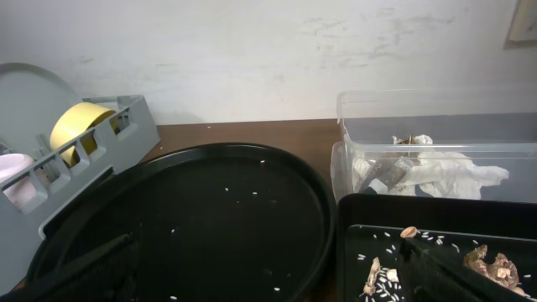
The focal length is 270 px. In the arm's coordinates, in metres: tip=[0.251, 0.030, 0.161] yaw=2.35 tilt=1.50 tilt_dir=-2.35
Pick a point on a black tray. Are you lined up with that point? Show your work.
Black tray: at (459, 219)
Going straight down, the gripper lands: below the image
Error right in the image ~ 0.193 m
Error up in the image ~ 0.157 m
Image right, in the arm's axes = (cos(yaw), sin(yaw)) = (cos(2.35), sin(2.35)) = (-0.703, 0.711)
Image up, in the arm's axes = (-sin(yaw), cos(yaw)) = (-0.711, -0.703)
Move = error right * image right + error up * image up = 0.193 * (-0.703, 0.711) + 0.157 * (-0.711, -0.703) = (-0.247, 0.027) m
Target = tip + move = (0.251, 0.030) + (-0.247, 0.027) = (0.004, 0.057) m
Distance to move = sqrt((-0.247)**2 + 0.027**2) = 0.248 m
Lined up (within 0.02 m)? 0.248 >= 0.02, so no
